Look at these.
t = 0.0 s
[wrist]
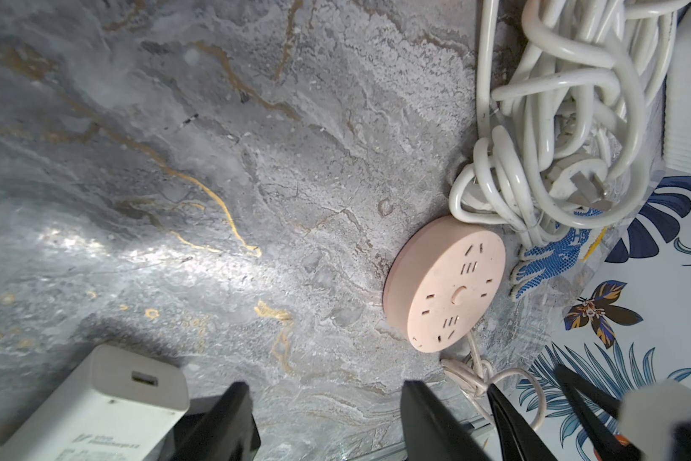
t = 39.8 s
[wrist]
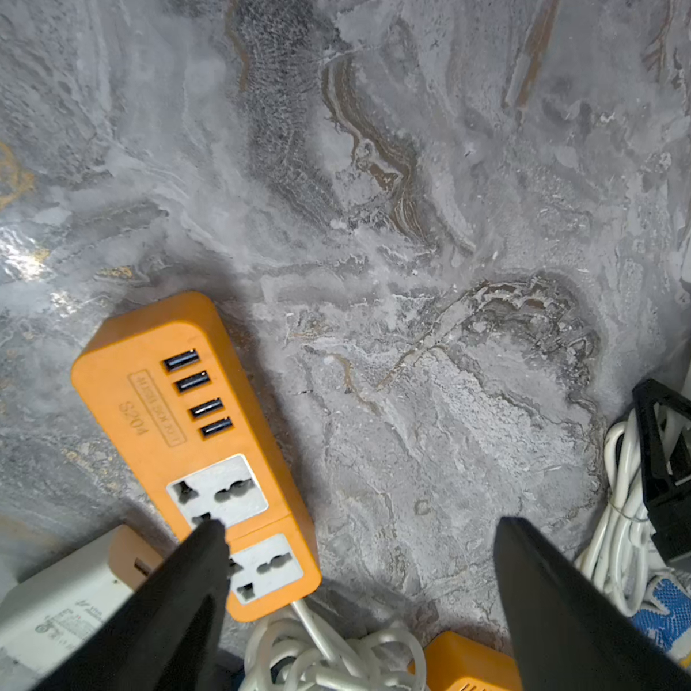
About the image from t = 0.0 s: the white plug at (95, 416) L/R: left
